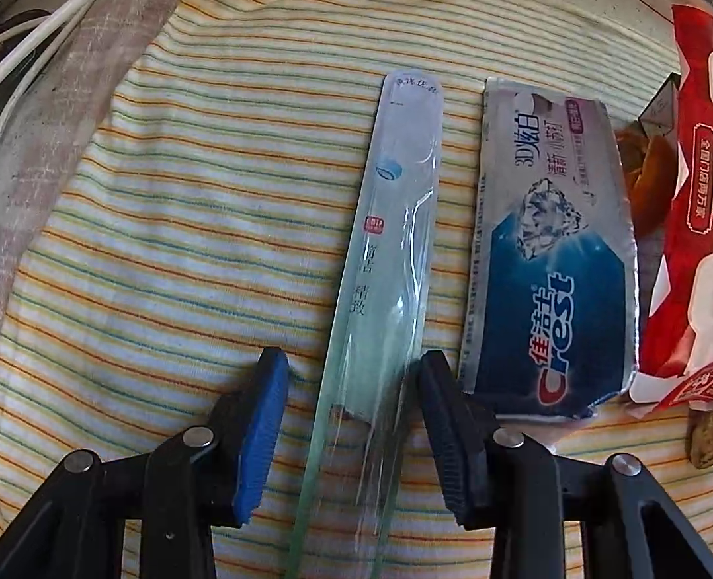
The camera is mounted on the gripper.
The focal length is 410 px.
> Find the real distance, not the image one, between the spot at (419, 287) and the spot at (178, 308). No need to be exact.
approx 8 centimeters
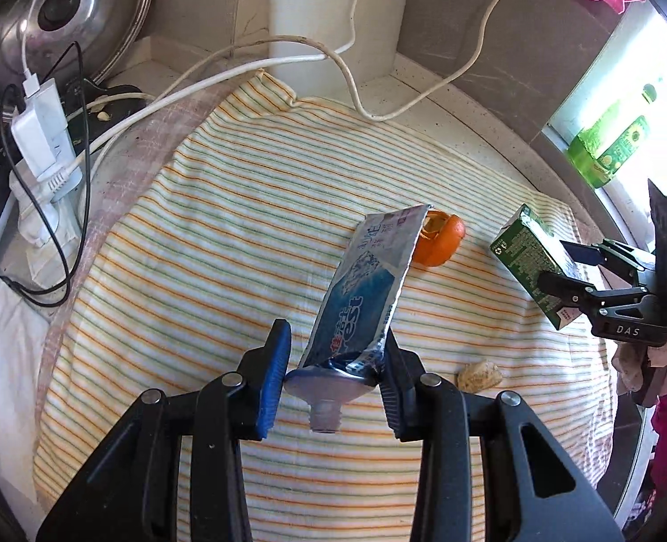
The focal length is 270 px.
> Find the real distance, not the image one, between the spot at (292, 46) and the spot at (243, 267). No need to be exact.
approx 23 centimeters
